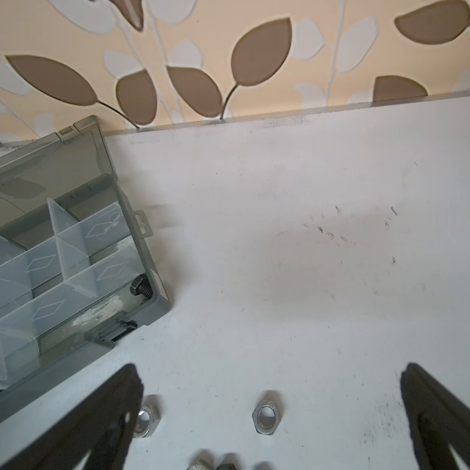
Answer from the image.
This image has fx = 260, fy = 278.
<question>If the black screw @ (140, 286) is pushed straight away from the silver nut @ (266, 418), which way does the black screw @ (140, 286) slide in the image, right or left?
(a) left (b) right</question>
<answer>a</answer>
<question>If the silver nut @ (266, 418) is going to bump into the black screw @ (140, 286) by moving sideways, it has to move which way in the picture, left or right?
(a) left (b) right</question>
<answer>a</answer>
